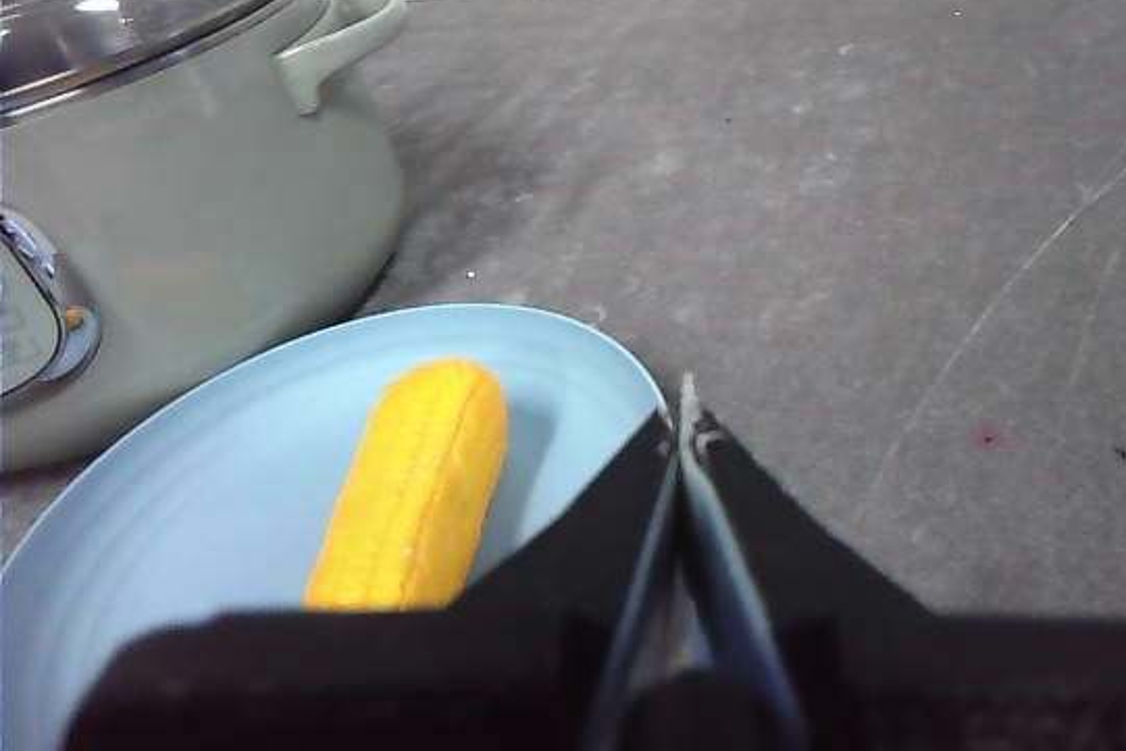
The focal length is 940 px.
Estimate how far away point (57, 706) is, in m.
0.251
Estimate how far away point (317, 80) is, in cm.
35.0
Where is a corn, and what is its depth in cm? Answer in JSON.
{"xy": [408, 512], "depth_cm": 25.2}
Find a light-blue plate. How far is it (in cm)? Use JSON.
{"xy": [196, 521], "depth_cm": 31.1}
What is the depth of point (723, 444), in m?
0.114
